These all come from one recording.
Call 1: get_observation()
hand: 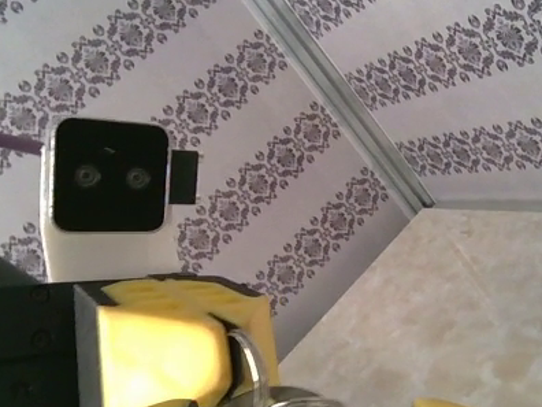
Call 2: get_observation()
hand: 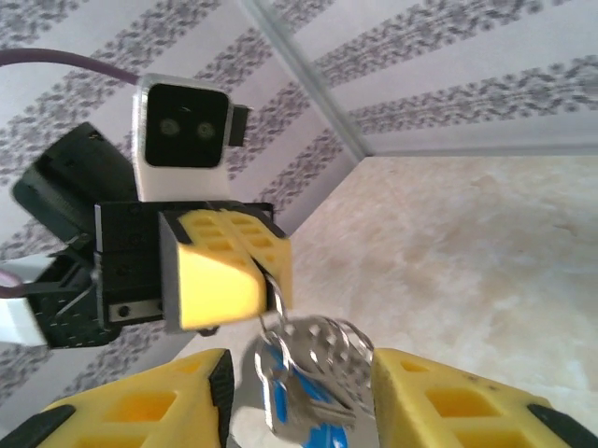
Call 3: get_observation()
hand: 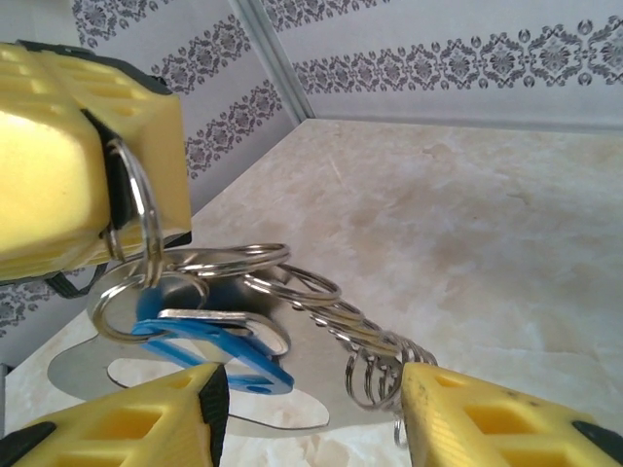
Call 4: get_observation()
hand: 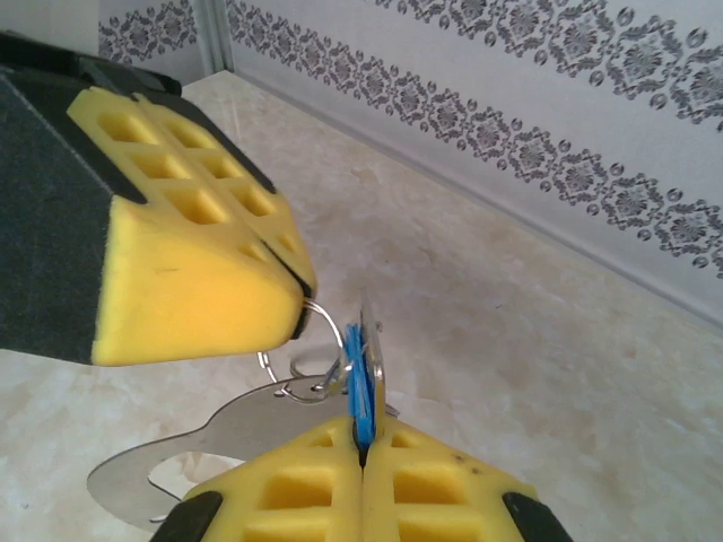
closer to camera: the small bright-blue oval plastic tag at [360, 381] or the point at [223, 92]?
The small bright-blue oval plastic tag at [360, 381]
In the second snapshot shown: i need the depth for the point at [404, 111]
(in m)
Approx. 0.691 meters
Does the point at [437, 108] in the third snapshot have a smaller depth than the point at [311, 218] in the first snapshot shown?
Yes
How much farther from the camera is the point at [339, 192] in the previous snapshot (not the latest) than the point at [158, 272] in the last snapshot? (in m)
0.474 meters
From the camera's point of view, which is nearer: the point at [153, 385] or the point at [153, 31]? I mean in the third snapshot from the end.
The point at [153, 385]
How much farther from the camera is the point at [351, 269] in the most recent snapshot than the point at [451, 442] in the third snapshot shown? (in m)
0.423 meters
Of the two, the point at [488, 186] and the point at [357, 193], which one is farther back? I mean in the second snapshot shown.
The point at [357, 193]
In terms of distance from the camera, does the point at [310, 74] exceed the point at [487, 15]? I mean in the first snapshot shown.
Yes
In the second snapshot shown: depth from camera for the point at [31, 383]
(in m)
Approx. 0.694 meters
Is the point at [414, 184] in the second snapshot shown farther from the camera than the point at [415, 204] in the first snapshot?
No
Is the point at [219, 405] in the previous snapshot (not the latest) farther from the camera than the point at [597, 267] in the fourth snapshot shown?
No
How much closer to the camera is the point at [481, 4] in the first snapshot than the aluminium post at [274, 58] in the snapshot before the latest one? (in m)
0.243 meters
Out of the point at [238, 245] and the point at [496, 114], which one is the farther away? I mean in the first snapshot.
The point at [238, 245]
